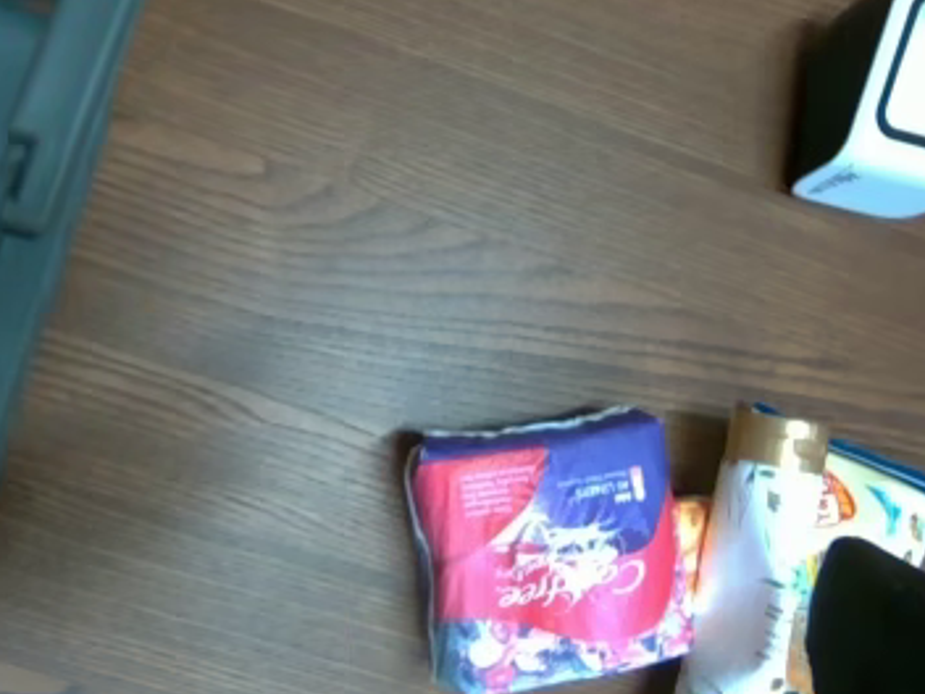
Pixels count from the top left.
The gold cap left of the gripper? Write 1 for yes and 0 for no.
0
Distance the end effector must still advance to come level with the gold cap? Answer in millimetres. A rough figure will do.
Roughly 283 millimeters
